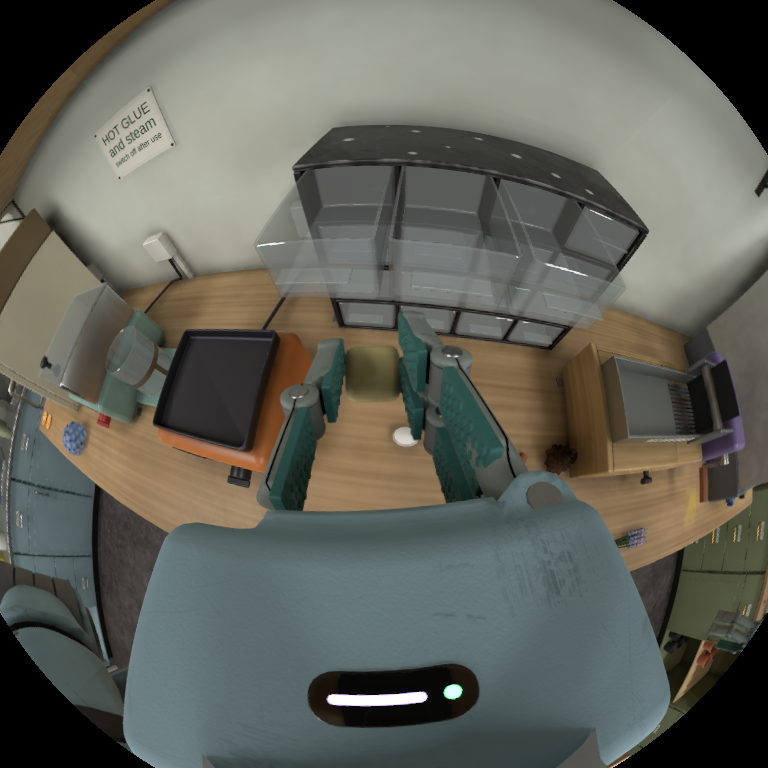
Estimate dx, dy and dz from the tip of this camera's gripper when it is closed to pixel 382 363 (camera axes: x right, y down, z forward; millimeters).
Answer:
(5, -3, 10)

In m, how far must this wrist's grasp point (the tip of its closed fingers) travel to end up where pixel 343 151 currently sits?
0.240

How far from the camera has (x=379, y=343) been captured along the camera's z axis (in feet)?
1.491

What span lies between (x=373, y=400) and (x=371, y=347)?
0.028 meters

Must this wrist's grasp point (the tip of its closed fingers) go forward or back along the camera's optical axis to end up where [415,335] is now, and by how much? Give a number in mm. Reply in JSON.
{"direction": "back", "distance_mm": 24}

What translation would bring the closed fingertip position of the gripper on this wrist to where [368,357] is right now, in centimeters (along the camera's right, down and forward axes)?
(-0.3, -0.6, 1.1)

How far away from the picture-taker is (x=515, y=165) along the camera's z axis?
0.187 m

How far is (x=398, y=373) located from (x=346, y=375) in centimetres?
2.7

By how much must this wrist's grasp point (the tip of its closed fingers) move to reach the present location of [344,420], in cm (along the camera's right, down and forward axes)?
(-5.5, 6.4, 27.6)

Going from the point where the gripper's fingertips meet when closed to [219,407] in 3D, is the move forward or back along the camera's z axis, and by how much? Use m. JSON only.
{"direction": "forward", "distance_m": 0.180}

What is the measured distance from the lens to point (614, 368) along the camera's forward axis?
283 mm

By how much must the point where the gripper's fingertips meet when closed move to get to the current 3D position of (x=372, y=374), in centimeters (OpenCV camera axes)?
(0.0, 0.3, 0.8)

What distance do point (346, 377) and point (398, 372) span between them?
2.7cm

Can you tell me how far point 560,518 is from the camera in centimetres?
3.4

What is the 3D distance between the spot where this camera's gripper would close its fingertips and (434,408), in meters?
0.039

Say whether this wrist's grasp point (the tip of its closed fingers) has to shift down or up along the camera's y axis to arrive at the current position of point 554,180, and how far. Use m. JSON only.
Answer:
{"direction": "up", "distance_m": 0.200}

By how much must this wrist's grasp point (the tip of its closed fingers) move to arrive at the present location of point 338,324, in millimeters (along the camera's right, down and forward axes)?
(-74, -96, 329)

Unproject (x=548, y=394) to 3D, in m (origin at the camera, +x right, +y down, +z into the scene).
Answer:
(0.286, 0.018, 0.408)

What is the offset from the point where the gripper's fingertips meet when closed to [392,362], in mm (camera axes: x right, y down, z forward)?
(10, -3, 11)

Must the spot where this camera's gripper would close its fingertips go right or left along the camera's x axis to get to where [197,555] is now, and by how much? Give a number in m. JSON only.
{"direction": "left", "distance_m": 0.023}
